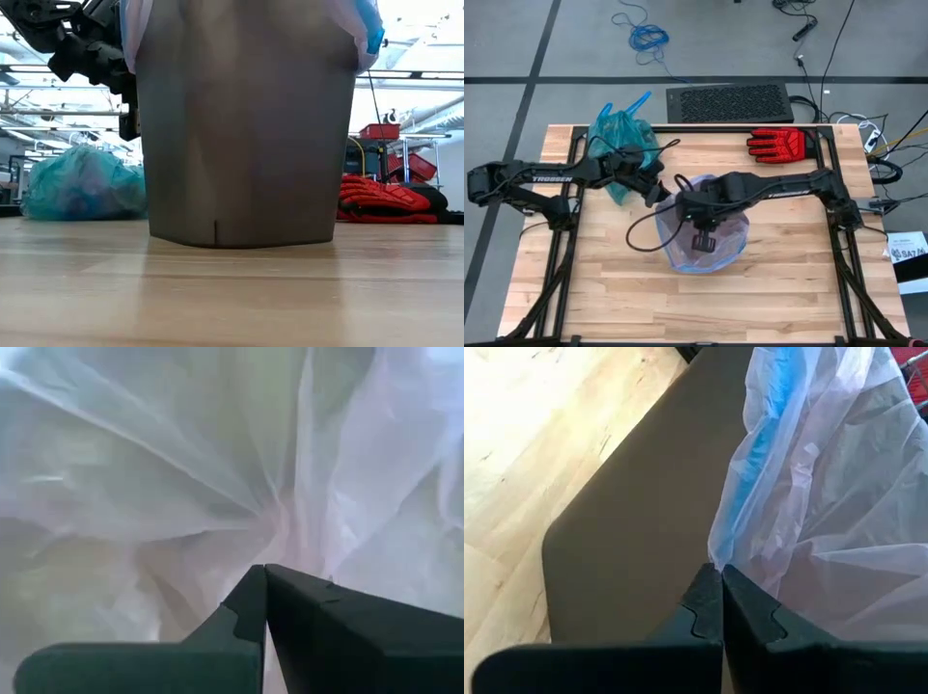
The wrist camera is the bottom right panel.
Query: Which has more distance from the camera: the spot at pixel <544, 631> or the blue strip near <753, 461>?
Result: the spot at pixel <544, 631>
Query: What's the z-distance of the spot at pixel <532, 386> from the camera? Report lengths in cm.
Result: 28.1cm
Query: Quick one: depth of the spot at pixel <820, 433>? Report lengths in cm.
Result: 15.7cm
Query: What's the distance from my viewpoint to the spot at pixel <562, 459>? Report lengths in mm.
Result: 280mm
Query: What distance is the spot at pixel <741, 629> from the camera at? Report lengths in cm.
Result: 7.1cm
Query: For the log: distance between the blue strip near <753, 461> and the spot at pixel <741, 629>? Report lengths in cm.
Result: 6.7cm
